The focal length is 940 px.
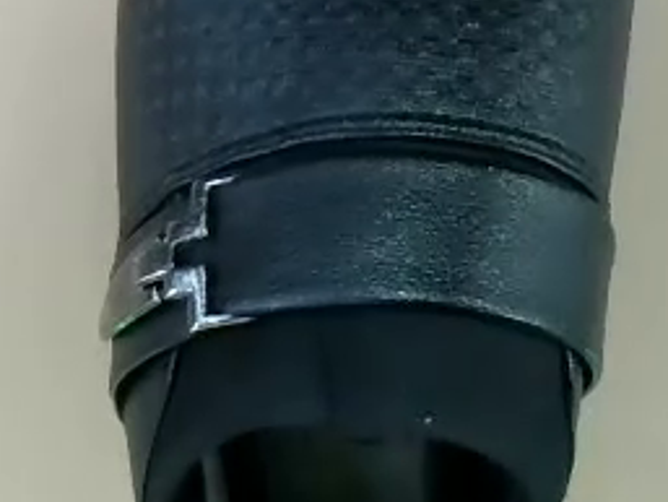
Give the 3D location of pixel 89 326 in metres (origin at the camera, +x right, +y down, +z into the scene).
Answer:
(-0.059, 0.017, 0.221)

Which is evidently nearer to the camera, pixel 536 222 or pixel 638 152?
pixel 536 222

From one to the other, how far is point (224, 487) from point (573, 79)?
0.080 m

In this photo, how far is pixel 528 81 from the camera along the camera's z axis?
0.440 ft

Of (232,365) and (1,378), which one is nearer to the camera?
(232,365)

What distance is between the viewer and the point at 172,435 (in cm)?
12.5

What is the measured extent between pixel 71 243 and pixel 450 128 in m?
0.113

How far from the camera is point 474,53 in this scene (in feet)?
0.437

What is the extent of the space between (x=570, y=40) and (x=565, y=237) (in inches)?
1.21

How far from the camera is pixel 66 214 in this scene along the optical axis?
0.211 metres

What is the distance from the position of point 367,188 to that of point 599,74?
0.139 feet

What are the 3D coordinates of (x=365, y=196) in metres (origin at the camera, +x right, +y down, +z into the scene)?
(0.004, -0.007, 0.129)

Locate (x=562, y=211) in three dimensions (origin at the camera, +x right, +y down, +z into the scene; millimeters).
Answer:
(33, -6, 133)

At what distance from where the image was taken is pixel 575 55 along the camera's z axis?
0.453ft

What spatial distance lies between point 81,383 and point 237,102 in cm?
11.8

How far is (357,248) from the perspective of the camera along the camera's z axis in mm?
127

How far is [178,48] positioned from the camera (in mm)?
137

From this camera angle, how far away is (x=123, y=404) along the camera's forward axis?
0.448ft

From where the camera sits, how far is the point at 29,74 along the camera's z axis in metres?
0.199

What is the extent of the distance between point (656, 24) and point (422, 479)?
120mm
